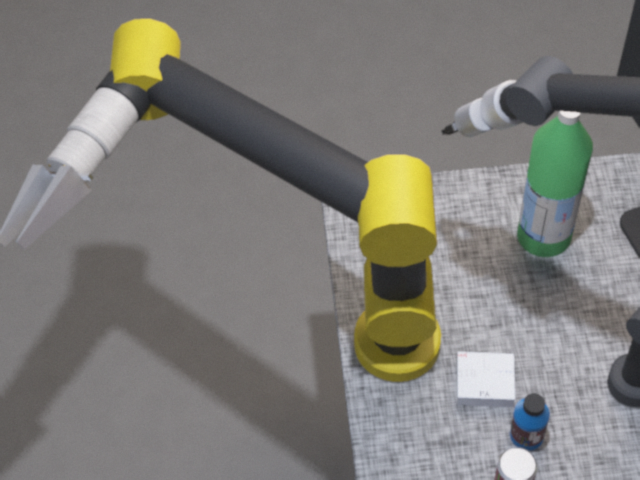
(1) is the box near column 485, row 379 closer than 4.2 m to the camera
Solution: yes
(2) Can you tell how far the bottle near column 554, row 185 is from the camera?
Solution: Looks like 1.90 m.
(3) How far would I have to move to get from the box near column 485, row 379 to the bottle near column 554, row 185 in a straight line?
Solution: I'd say 0.30 m.
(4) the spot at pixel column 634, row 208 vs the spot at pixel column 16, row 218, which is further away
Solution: The spot at pixel column 634, row 208, by depth.
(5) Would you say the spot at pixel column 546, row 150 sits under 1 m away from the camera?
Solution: no
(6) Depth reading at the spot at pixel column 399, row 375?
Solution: The camera is 1.91 m from the spot at pixel column 399, row 375.
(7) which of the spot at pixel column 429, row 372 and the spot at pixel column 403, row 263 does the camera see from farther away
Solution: That would be the spot at pixel column 429, row 372.
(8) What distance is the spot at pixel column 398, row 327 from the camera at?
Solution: About 1.82 m from the camera.
